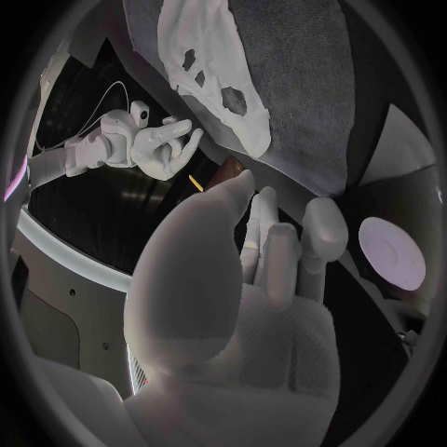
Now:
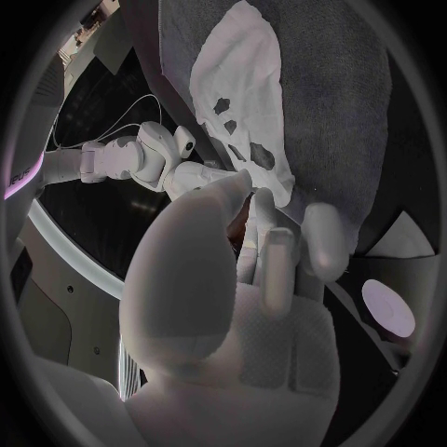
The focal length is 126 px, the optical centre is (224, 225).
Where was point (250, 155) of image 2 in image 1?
[223, 101]
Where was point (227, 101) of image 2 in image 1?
[192, 51]
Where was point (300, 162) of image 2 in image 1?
[269, 89]
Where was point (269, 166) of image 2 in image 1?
[243, 110]
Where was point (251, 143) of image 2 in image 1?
[222, 90]
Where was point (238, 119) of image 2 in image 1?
[204, 66]
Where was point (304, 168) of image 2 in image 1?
[275, 94]
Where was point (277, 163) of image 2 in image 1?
[247, 99]
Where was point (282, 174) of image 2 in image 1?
[255, 111]
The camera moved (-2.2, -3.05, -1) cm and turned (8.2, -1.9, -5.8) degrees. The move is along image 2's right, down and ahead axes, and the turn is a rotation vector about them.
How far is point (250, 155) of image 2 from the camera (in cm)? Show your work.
In image 1: (223, 101)
Lens distortion: too large to triangulate
Estimated depth ≈ 17.6 cm
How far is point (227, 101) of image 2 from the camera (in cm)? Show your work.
In image 1: (192, 51)
Lens distortion: too large to triangulate
Estimated depth ≈ 12.1 cm
